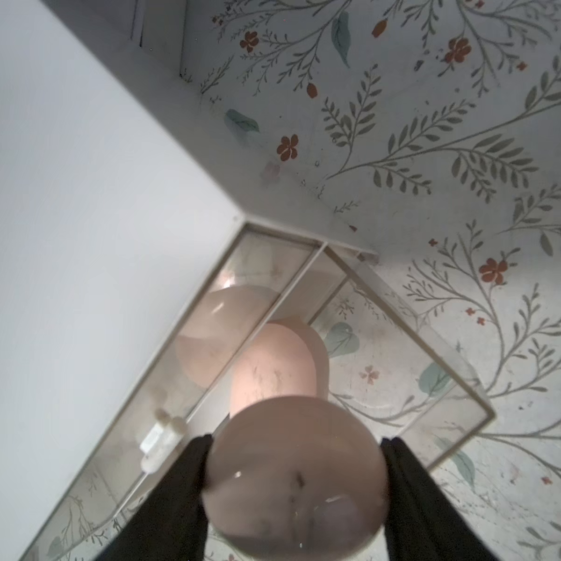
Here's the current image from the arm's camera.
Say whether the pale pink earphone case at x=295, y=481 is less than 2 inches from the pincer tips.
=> Yes
